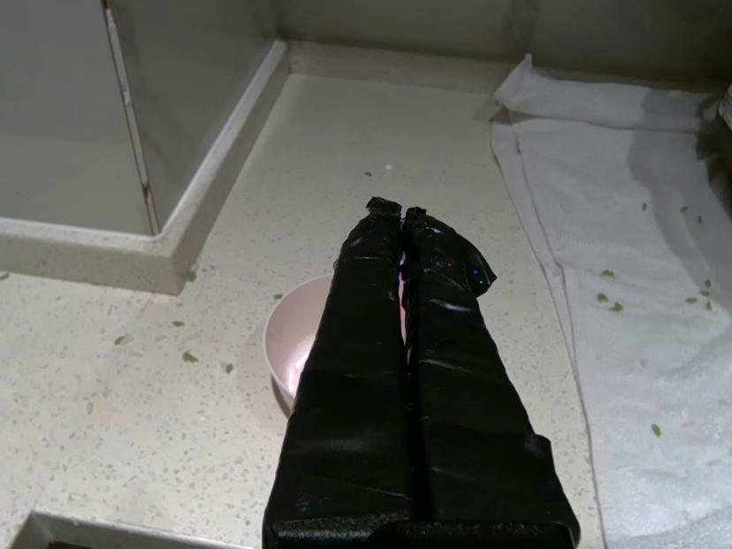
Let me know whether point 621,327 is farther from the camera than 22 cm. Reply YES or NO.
YES
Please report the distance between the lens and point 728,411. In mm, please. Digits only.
393
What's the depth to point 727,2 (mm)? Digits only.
654
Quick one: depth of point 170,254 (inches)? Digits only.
16.3
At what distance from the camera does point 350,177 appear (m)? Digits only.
0.575
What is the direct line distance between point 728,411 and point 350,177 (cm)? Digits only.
36.4
